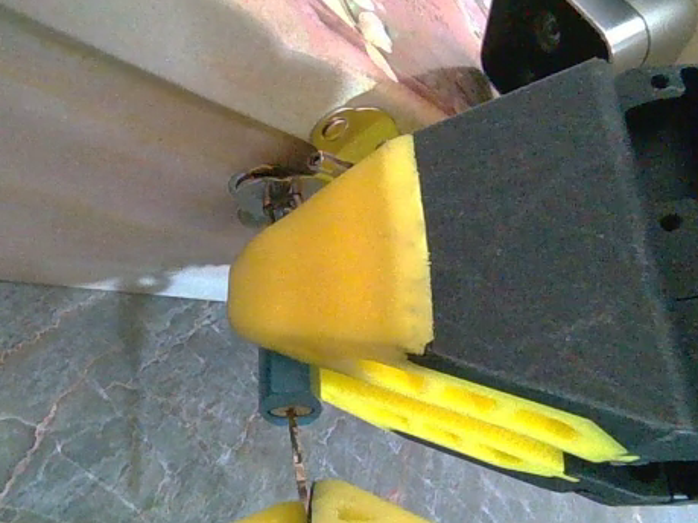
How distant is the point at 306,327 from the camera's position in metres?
0.090

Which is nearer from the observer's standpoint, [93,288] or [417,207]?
[417,207]

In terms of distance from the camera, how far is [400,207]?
0.292 ft

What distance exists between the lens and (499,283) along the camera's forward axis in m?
0.083

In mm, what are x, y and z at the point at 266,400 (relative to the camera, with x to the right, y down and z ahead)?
(-14, 24, 99)

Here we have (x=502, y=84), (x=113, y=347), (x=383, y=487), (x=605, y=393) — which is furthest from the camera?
(x=383, y=487)

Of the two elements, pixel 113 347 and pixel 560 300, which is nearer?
pixel 560 300

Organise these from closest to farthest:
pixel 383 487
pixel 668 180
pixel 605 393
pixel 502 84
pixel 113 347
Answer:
pixel 605 393 → pixel 668 180 → pixel 113 347 → pixel 502 84 → pixel 383 487

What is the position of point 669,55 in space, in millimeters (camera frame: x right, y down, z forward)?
(67, -43, 134)

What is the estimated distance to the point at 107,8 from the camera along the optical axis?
0.232ft

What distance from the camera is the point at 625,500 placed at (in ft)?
0.375

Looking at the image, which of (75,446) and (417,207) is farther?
(75,446)

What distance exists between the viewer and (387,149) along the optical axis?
0.310ft

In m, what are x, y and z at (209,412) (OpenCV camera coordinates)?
(-0.036, 0.039, 0.151)

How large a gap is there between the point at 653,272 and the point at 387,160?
0.131 ft

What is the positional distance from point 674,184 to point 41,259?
0.119m

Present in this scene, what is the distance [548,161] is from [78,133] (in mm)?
71

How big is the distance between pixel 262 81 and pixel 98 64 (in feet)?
0.076

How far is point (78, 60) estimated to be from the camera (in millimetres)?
79

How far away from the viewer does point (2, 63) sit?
0.075 meters

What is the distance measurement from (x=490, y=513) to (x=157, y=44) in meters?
0.213

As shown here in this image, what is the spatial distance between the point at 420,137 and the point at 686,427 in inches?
2.11

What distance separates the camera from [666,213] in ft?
0.313
